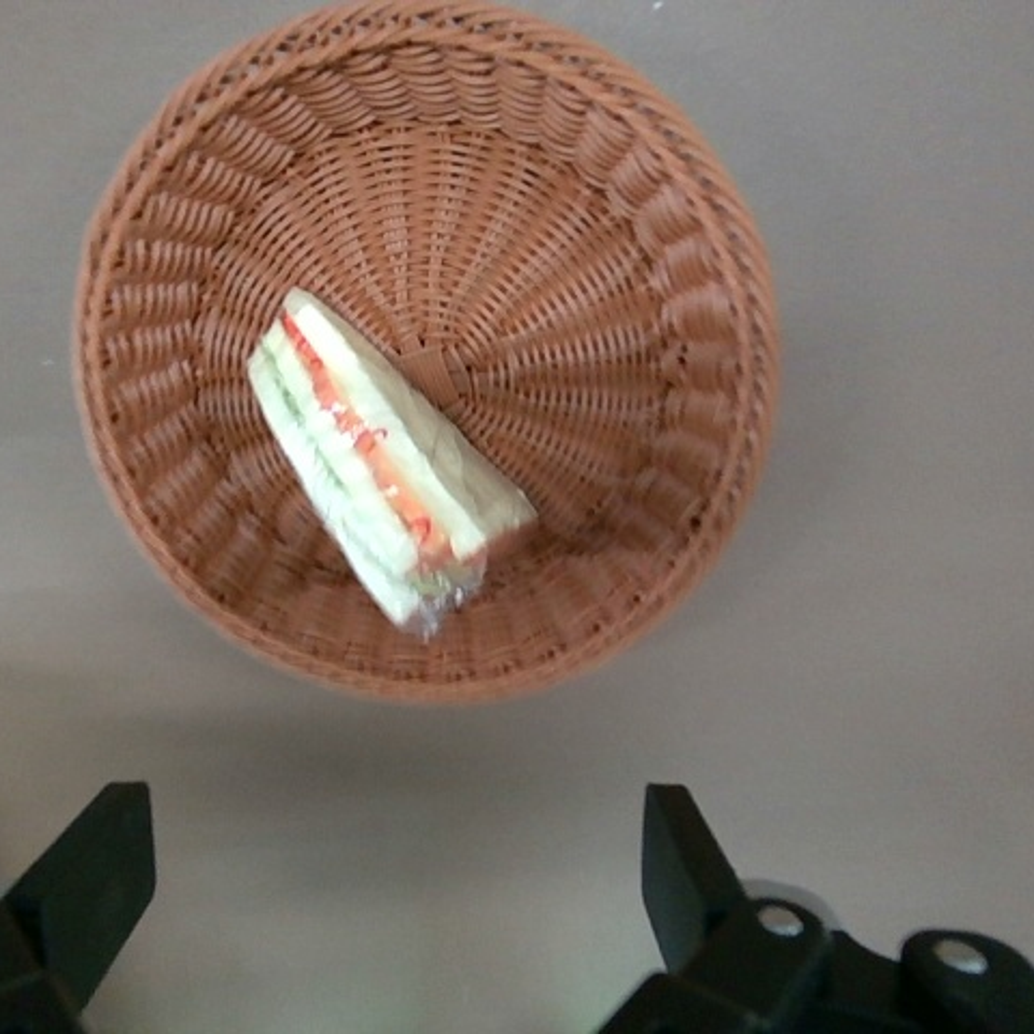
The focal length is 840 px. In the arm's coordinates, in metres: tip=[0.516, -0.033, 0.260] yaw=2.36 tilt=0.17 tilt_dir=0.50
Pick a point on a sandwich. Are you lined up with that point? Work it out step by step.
Sandwich: pixel (386, 464)
Going straight down, the gripper lands at: (449, 547)
Gap right in the picture ≈ -0.025 m
Gap up in the picture ≈ 0.025 m
Picture right, in the arm's axes = (cos(yaw), sin(yaw)) = (cos(2.36), sin(2.36)) = (-0.710, 0.704)
Picture up, in the arm's axes = (-sin(yaw), cos(yaw)) = (-0.704, -0.710)
Move = gap right · picture right + gap up · picture up = -0.025 · (-0.710, 0.704) + 0.025 · (-0.704, -0.710) = (0.000, -0.035) m
Goal = tip + move = (0.516, -0.033) + (0.000, -0.035) = (0.516, -0.068) m
Distance to move = √(0.000² + (-0.035)²) = 0.035 m
Lined up (within 0.02 m)? 0.035 ≥ 0.02, so no
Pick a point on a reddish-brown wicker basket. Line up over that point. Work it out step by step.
Reddish-brown wicker basket: pixel (634, 281)
Going straight down, the gripper lands at: (449, 547)
Gap right in the picture ≈ 0.077 m
Gap up in the picture ≈ 0.086 m
Picture right, in the arm's axes = (cos(yaw), sin(yaw)) = (cos(2.36), sin(2.36)) = (-0.710, 0.704)
Picture up, in the arm's axes = (-sin(yaw), cos(yaw)) = (-0.704, -0.710)
Move = gap right · picture right + gap up · picture up = 0.077 · (-0.710, 0.704) + 0.086 · (-0.704, -0.710) = (-0.115, -0.007) m
Goal = tip + move = (0.516, -0.033) + (-0.115, -0.007) = (0.401, -0.040) m
Distance to move = √((-0.115)² + (-0.007)²) = 0.115 m
Lined up to begin with (within 0.02 m)? 0.115 ≥ 0.02, so no
